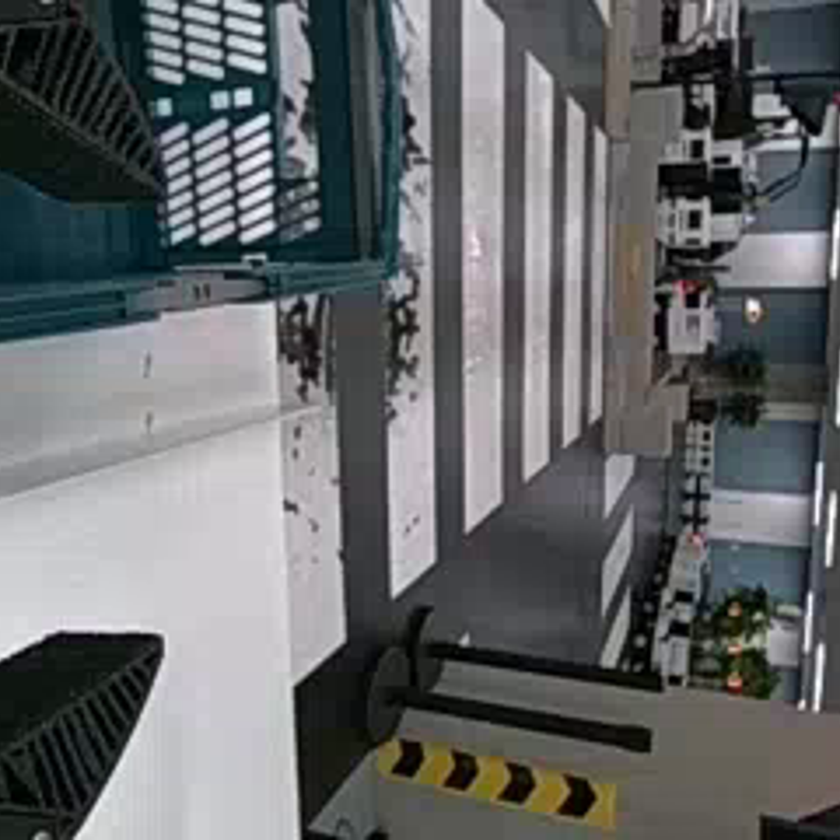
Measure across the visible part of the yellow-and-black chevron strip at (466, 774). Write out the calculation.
Actual size: about 78.1 cm
Endpoints: (378, 754), (614, 808)
Size in pixels = sqrt((614 - 378)^2 + (808 - 754)^2) = 242 px
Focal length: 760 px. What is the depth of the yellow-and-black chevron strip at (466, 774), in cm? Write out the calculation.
Distance = focal length * actual size / size in pixels = 760 * 78.1 / 242 = 245.3 cm
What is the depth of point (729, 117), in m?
8.996
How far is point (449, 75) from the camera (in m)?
2.868
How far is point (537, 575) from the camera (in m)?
4.619
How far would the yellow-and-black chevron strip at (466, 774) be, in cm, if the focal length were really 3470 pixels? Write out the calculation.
Distance = focal length * actual size / size in pixels = 3470 * 78.1 / 242 = 1119.9 cm
